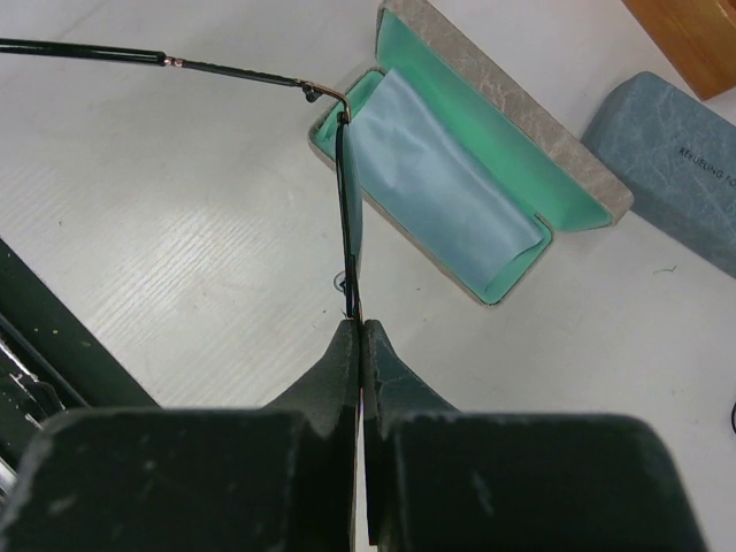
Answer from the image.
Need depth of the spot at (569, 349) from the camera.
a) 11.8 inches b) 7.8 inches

a)

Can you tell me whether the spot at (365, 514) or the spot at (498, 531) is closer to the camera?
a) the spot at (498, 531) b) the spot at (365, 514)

a)

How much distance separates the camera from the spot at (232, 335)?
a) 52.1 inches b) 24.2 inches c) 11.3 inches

c)

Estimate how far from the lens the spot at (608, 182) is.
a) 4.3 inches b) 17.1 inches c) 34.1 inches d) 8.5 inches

d)

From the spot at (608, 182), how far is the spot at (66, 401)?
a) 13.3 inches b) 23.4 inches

a)

